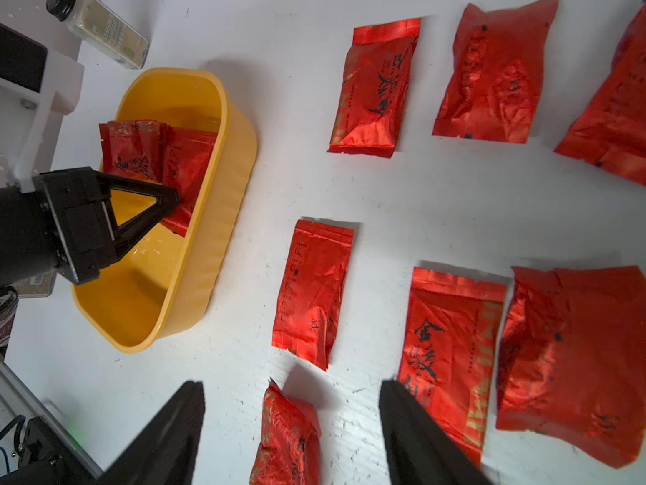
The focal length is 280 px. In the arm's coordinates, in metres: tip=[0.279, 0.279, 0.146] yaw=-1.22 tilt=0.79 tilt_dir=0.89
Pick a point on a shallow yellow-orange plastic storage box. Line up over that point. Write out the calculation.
Shallow yellow-orange plastic storage box: pixel (147, 298)
Spot straight below the gripper: (373, 339)
Gap right in the picture ~ -0.249 m
Gap up in the picture ~ 0.025 m
Picture right, in the arm's axes = (cos(yaw), sin(yaw)) = (cos(-1.22), sin(-1.22)) = (0.344, -0.939)
Picture up, in the arm's axes = (-sin(yaw), cos(yaw)) = (0.939, 0.344)
Move = gap right * picture right + gap up * picture up = -0.249 * (0.344, -0.939) + 0.025 * (0.939, 0.344) = (-0.062, 0.242) m
New position = tip + move = (0.279, 0.279) + (-0.062, 0.242) = (0.217, 0.521) m
Length of the move = sqrt((-0.062)**2 + 0.242**2) = 0.250 m
Lined up already (within 0.02 m)? 0.250 >= 0.02, so no
